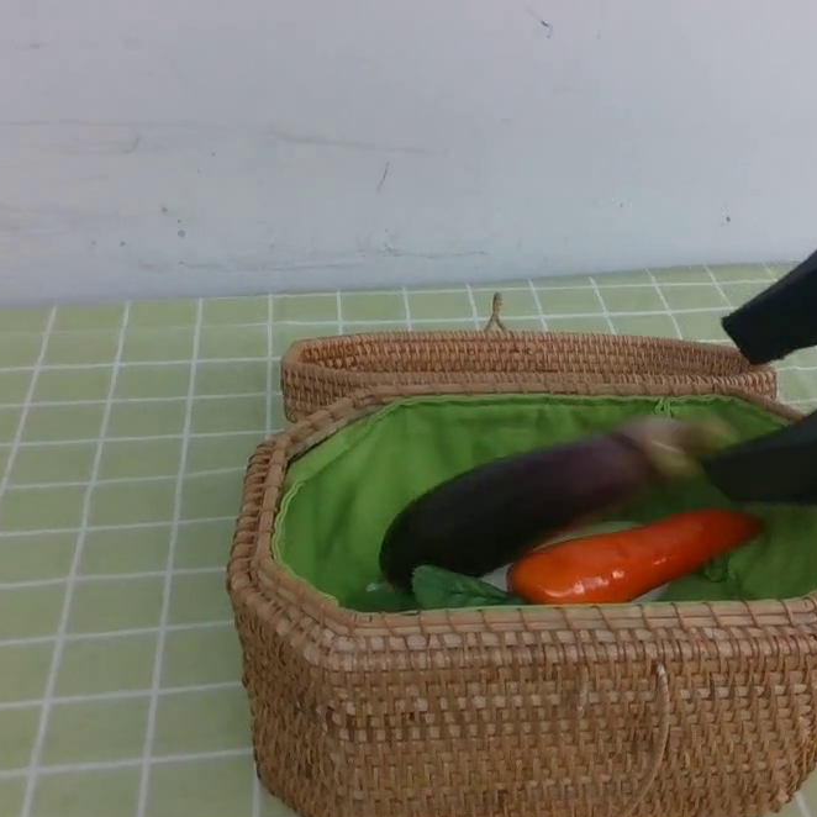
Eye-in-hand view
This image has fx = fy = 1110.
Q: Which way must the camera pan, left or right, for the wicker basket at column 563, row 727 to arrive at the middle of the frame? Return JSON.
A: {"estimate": "right"}
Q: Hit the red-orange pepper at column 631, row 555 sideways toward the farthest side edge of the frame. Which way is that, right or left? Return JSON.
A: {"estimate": "left"}
